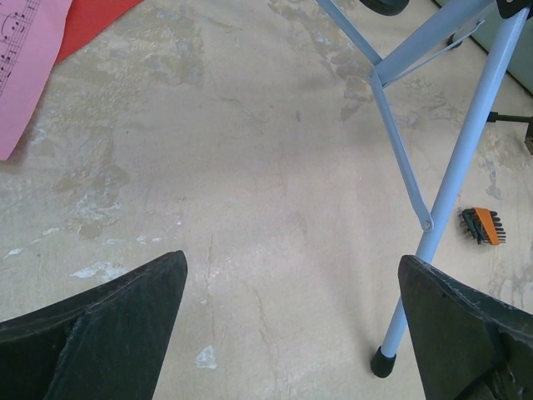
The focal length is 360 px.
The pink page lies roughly 28 cm from the fingertips.
